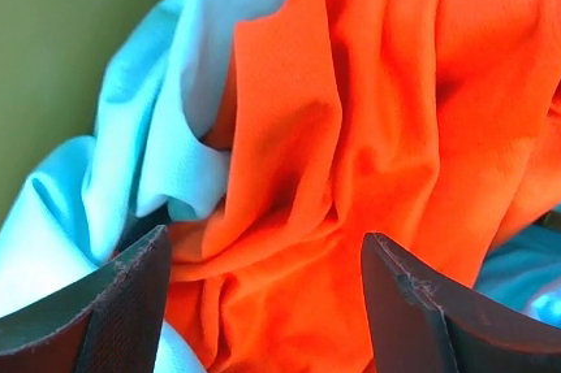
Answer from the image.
**Question:** Is the fingertip distance to the orange t-shirt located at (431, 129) shorter than 1 inch? Reply YES or NO.
**Answer:** NO

